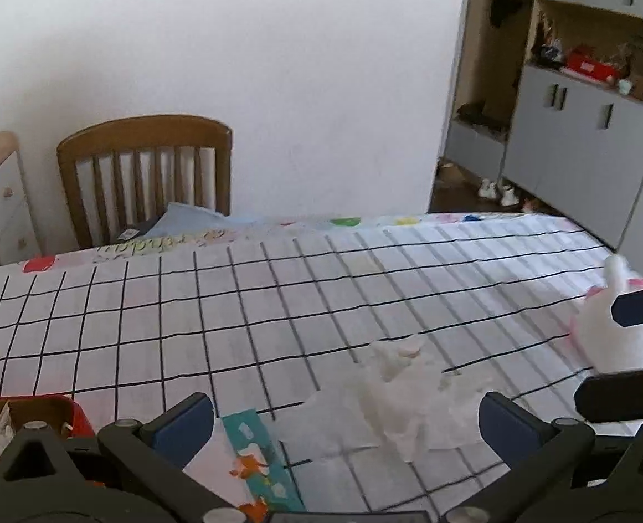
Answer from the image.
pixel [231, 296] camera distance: 38.7 cm.
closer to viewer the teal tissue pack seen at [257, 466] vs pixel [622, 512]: Pixel [622, 512].
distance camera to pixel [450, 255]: 48.0 cm.
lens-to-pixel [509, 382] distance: 31.1 cm.
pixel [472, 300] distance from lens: 40.7 cm.
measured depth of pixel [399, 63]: 113.6 cm.
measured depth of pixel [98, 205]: 97.4 cm.
